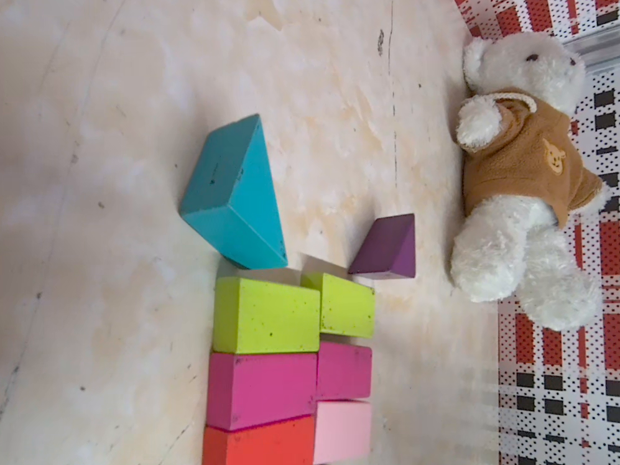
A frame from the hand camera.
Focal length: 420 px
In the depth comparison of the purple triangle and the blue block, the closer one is the blue block.
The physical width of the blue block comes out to 37 millimetres.
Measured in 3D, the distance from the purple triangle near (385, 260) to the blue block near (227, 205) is 143 millimetres.
